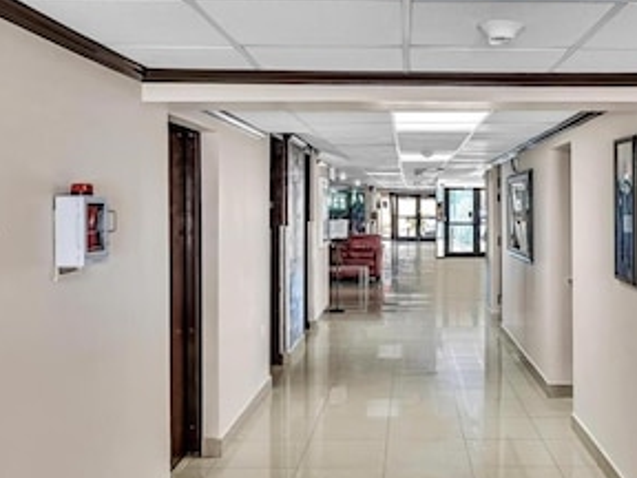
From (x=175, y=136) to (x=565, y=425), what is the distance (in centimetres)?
372

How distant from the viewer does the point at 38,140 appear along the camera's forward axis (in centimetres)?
269

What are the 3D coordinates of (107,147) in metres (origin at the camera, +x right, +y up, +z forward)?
(-0.89, 0.40, 3.25)

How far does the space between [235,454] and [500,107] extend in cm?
315

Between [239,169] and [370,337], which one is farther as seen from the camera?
[370,337]

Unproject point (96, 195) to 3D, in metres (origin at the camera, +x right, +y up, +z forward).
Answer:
(-0.90, 0.18, 3.13)

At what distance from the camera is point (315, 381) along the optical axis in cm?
725

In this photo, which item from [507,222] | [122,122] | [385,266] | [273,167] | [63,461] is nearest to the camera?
[63,461]

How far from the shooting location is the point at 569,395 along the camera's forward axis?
636 cm

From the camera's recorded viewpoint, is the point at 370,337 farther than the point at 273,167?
Yes

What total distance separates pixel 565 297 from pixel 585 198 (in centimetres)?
159

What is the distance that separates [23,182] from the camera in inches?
102

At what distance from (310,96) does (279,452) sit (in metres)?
2.82

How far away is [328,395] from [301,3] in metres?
4.95

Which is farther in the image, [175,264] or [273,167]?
[273,167]

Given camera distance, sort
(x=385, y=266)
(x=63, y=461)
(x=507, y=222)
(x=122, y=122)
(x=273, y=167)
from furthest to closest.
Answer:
(x=385, y=266)
(x=507, y=222)
(x=273, y=167)
(x=122, y=122)
(x=63, y=461)

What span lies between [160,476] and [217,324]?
1.38 metres

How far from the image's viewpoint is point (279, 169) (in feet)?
24.8

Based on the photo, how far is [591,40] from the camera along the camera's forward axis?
2.73m

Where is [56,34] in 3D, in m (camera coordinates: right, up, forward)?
(-0.93, 0.74, 2.74)

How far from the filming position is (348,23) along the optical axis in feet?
8.40

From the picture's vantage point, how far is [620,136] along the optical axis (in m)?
4.19

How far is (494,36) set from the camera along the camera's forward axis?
2559mm
